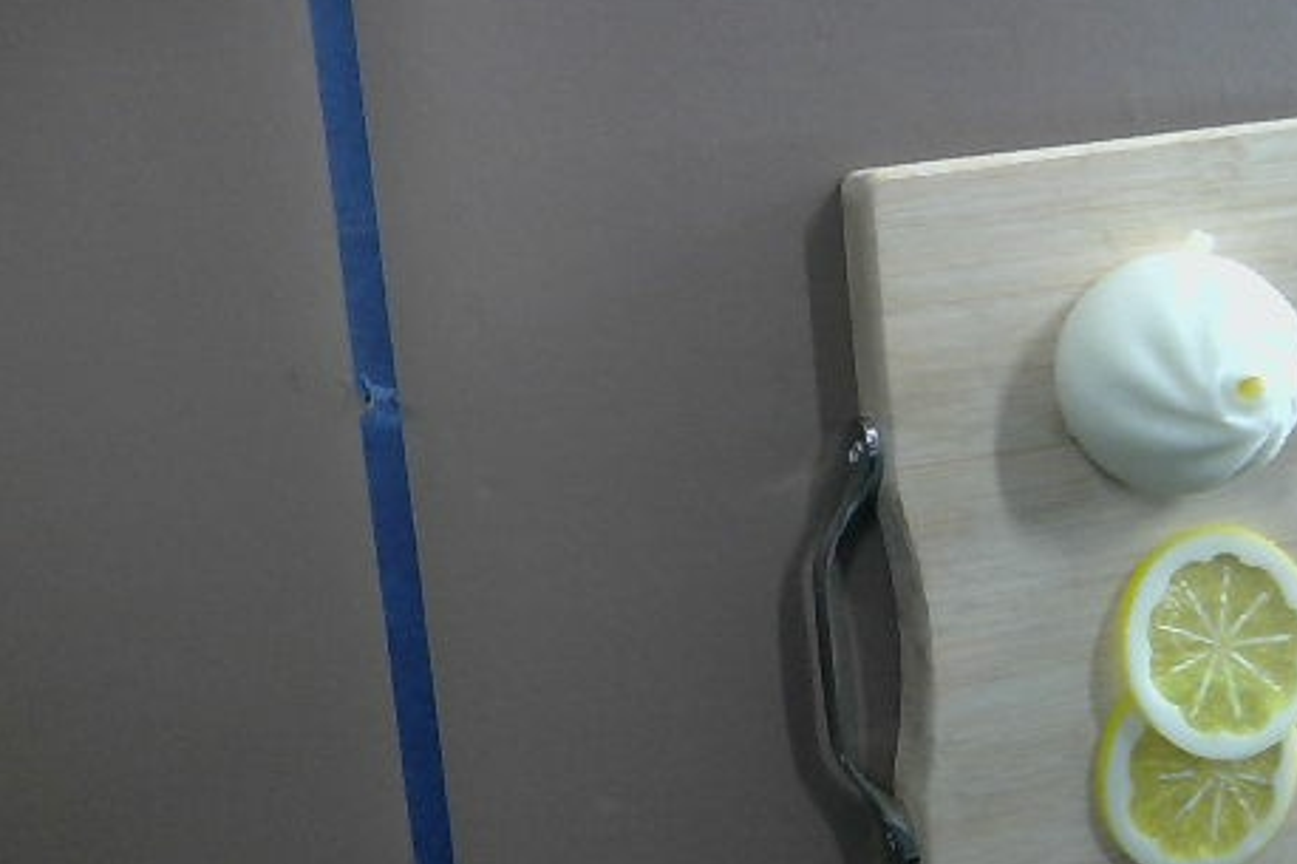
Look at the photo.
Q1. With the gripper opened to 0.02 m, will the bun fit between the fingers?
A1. No.

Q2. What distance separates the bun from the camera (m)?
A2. Somewhere near 0.298 m.

